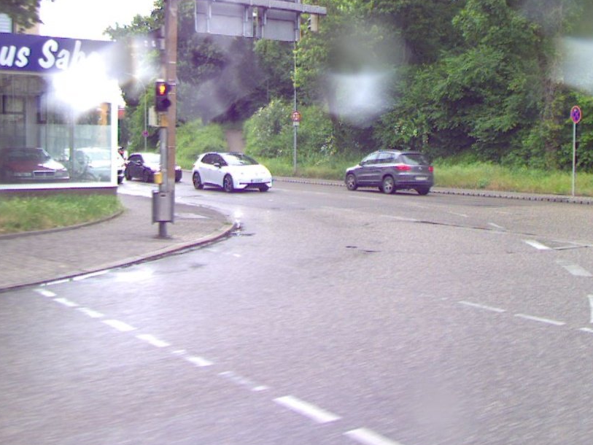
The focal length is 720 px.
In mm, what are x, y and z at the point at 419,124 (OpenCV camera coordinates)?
(6379, -4995, 38296)

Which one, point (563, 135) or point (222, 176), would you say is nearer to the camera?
point (222, 176)

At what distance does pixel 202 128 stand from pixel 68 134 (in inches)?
1475

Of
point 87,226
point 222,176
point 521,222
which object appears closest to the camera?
point 87,226

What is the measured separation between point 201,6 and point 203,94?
45.0m

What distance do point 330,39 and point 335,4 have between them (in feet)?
6.91

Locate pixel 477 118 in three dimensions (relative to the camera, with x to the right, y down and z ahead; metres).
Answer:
(8.45, -4.76, 34.47)

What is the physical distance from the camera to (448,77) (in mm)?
36932

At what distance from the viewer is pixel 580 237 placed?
13607mm

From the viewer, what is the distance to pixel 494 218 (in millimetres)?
16929

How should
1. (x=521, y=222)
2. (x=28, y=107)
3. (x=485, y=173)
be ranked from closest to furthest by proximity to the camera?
(x=521, y=222), (x=28, y=107), (x=485, y=173)

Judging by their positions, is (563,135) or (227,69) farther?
(227,69)

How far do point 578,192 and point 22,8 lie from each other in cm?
2048

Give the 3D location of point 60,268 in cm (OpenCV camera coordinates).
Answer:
(-314, 59, 941)

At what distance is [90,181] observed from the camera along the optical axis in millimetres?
19411

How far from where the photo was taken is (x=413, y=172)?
26990 mm

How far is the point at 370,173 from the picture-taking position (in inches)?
1137

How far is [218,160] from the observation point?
28497mm

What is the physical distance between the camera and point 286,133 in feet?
162

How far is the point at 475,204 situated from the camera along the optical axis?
66.6 feet

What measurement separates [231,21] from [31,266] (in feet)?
51.7

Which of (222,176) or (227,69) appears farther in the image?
(227,69)

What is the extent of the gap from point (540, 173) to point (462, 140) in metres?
8.64
